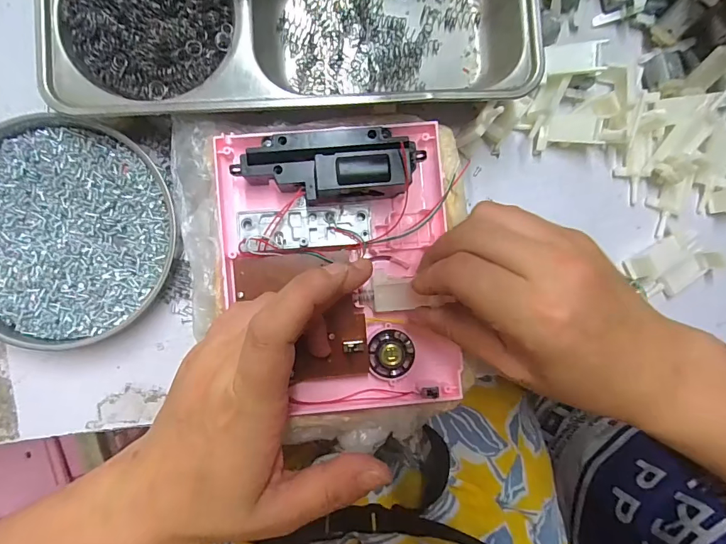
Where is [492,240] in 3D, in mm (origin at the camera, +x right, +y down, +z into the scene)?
(58, -14, 191)

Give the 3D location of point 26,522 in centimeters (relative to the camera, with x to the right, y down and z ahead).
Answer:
(-16.3, 12.1, 19.5)

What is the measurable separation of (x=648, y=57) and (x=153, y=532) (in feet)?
1.344

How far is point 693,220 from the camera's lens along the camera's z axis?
12.06 inches

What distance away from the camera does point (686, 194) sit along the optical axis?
1.002ft

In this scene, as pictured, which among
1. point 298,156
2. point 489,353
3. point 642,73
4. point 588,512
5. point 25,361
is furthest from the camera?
point 588,512

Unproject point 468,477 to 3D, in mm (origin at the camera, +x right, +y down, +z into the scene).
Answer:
(90, 177, 363)

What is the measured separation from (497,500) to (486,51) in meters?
0.348

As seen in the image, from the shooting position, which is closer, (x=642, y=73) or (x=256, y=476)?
(x=256, y=476)

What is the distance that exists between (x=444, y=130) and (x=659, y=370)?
165 mm

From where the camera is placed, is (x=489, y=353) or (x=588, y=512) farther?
(x=588, y=512)

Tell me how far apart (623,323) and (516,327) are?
49mm

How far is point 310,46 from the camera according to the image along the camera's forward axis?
26.8 centimetres

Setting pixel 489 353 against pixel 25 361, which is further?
pixel 25 361

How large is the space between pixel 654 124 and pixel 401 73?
0.178 m

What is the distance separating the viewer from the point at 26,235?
24.8cm

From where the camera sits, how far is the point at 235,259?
24.0 cm

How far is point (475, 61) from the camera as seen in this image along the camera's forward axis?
0.920ft

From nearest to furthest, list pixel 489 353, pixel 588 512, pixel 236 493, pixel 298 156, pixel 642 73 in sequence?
pixel 236 493 < pixel 489 353 < pixel 298 156 < pixel 642 73 < pixel 588 512

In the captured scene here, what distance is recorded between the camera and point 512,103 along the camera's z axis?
29.0 centimetres

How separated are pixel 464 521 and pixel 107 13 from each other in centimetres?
42.2

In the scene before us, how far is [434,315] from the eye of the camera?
22.1 cm

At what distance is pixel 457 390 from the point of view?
243 mm
